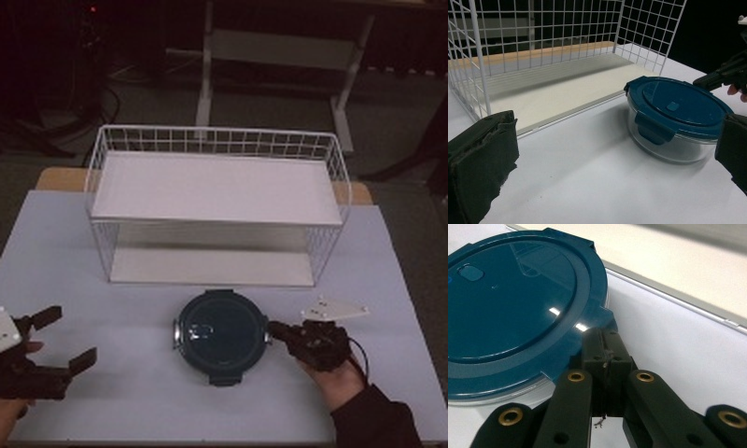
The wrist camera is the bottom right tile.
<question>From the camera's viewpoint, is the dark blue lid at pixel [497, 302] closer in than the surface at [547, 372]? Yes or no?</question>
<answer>No</answer>
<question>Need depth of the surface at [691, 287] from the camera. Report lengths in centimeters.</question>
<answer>Roughly 19.4 cm</answer>
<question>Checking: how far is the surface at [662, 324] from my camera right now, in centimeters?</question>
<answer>Roughly 19.0 cm</answer>
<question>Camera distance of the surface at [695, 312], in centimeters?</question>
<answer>Roughly 19.5 cm</answer>
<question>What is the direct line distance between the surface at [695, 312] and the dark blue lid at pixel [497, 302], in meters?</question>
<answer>Roughly 0.168 m</answer>
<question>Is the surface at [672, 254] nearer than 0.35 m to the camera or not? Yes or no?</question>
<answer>Yes</answer>
